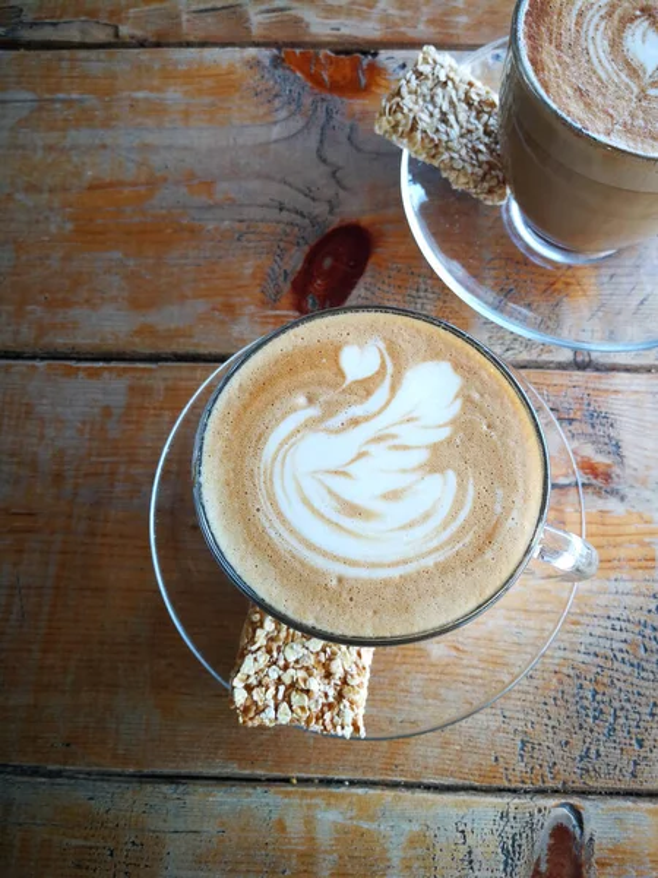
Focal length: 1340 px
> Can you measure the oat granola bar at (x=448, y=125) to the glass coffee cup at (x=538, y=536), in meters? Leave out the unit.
0.144
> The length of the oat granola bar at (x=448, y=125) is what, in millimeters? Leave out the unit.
52
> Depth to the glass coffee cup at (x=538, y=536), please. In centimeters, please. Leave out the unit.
37.5
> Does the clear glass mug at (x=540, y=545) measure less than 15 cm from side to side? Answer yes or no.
Yes.
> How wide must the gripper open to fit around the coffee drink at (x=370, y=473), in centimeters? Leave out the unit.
9.9
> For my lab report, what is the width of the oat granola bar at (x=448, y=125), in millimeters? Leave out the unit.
33
